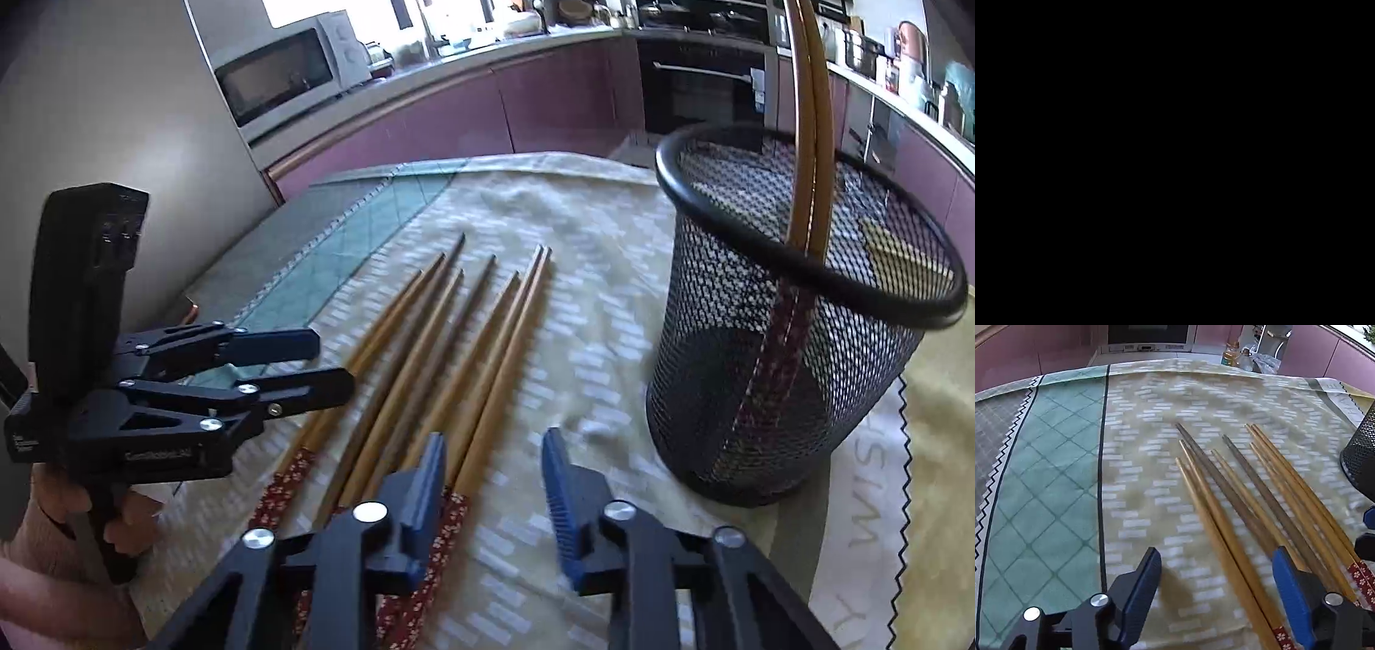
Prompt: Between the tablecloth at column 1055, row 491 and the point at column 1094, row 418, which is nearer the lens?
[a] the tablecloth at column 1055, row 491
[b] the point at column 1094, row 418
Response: [a]

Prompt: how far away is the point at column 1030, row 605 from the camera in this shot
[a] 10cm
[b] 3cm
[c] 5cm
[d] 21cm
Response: [a]

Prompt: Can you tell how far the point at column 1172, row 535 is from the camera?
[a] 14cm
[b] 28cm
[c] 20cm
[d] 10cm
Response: [a]

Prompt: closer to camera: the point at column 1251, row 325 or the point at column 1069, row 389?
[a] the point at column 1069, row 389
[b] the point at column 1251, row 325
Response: [a]

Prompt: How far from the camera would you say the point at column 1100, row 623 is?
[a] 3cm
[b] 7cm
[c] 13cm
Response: [b]

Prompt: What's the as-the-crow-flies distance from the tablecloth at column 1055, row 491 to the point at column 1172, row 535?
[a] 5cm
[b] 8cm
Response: [b]

